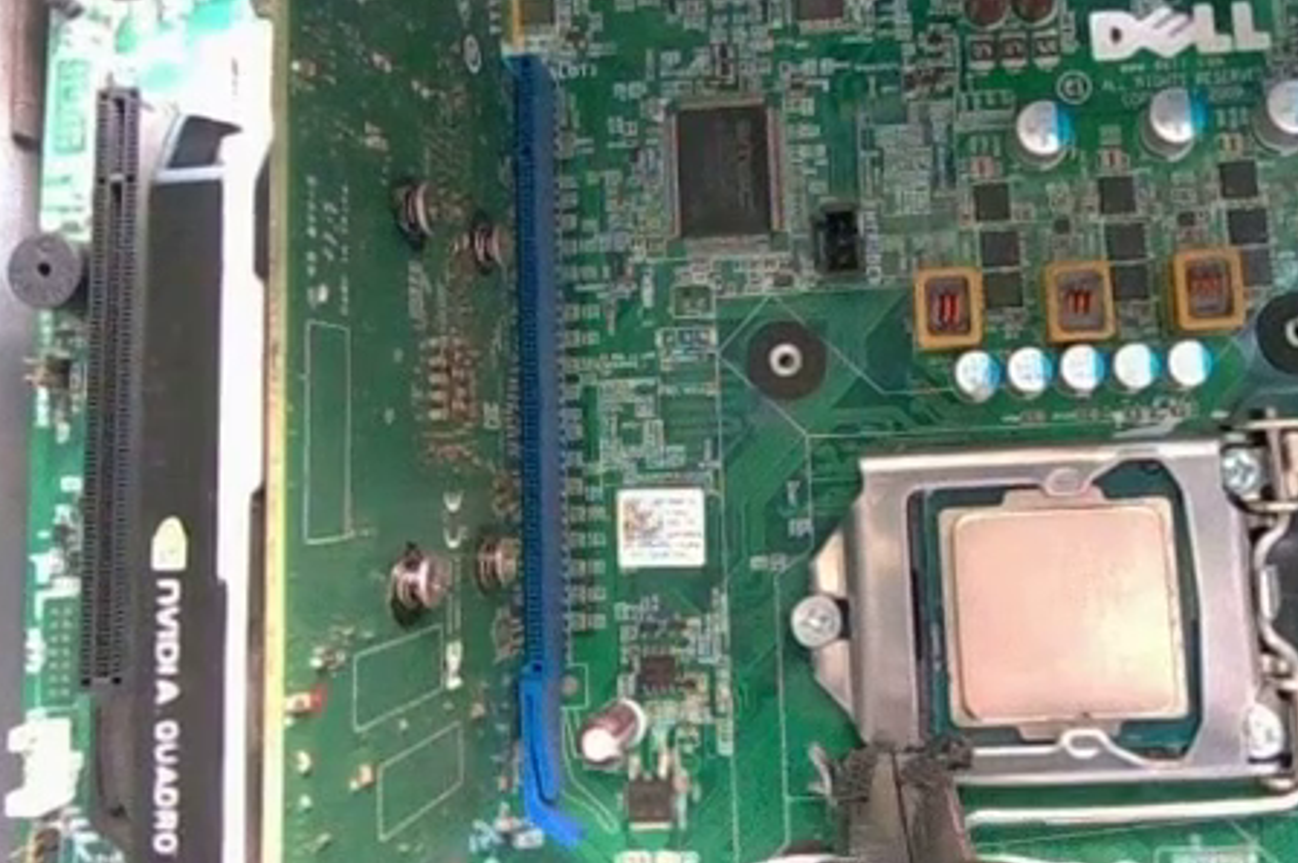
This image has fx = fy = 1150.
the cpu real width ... 1.3 inches
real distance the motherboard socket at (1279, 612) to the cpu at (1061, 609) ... 1.2 inches
